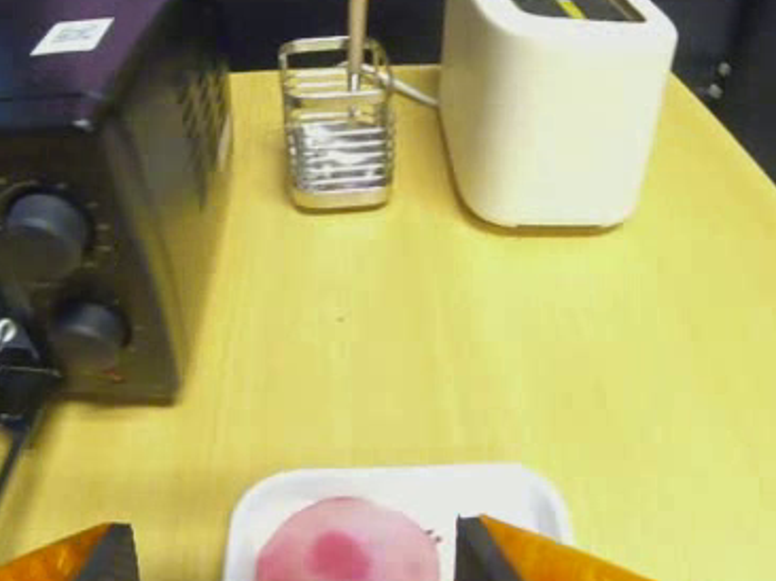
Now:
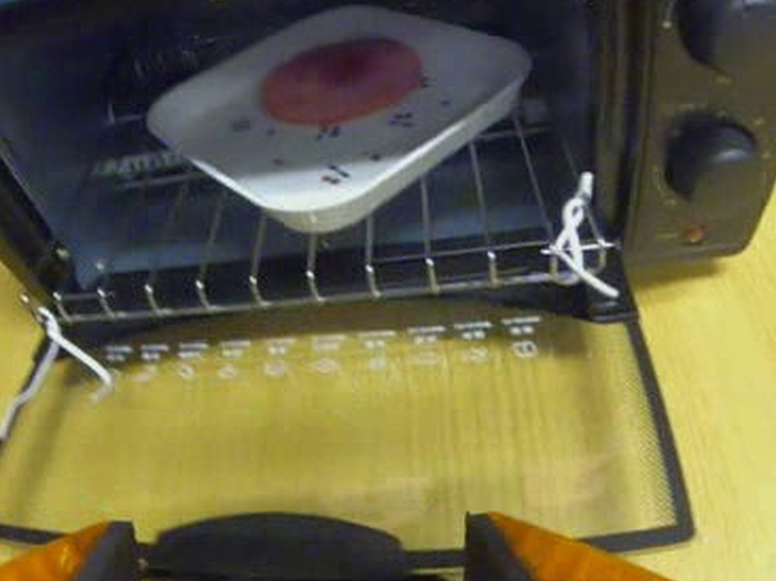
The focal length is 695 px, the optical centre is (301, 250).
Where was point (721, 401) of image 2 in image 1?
[105, 504]
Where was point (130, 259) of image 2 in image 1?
out of view
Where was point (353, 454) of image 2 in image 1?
out of view
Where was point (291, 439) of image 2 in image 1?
out of view
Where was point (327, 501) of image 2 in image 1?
out of view
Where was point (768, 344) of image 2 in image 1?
[172, 468]
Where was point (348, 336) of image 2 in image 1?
out of view
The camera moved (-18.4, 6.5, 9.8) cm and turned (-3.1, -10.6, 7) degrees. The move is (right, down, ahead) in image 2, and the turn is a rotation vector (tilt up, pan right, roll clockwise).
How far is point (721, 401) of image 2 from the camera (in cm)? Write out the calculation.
In image 1: (105, 504)
Lens distortion: too large to triangulate
Depth by eye ≈ 23.1 cm
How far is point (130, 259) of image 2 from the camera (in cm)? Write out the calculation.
In image 1: out of view, so can't triangulate
Depth by eye ≈ 32.4 cm
